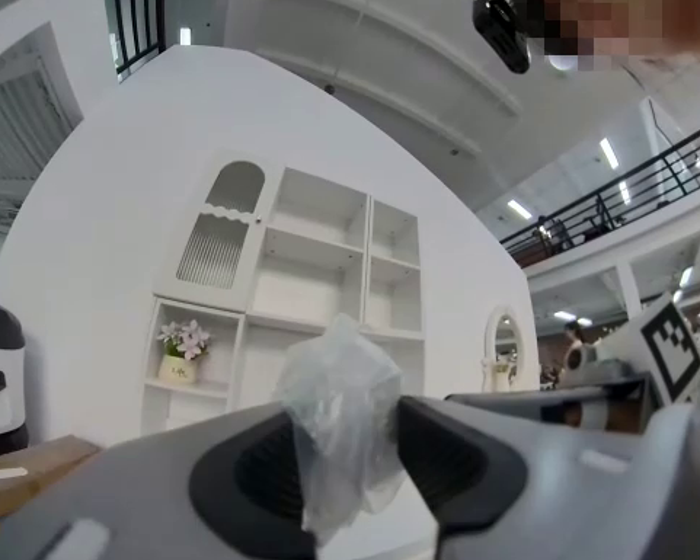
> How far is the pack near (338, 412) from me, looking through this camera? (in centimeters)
9.1 cm
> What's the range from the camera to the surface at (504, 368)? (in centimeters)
120.3 cm
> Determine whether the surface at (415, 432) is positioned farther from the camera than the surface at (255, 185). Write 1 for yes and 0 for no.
0
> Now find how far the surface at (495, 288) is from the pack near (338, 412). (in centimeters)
196.0 cm
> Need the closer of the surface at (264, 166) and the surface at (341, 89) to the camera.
the surface at (264, 166)
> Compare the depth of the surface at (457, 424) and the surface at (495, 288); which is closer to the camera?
the surface at (457, 424)
